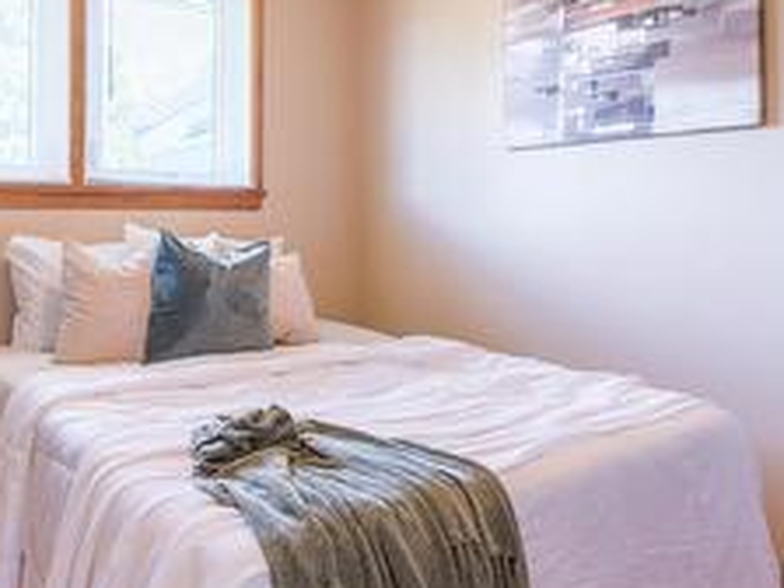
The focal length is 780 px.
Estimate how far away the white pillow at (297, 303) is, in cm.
267.0
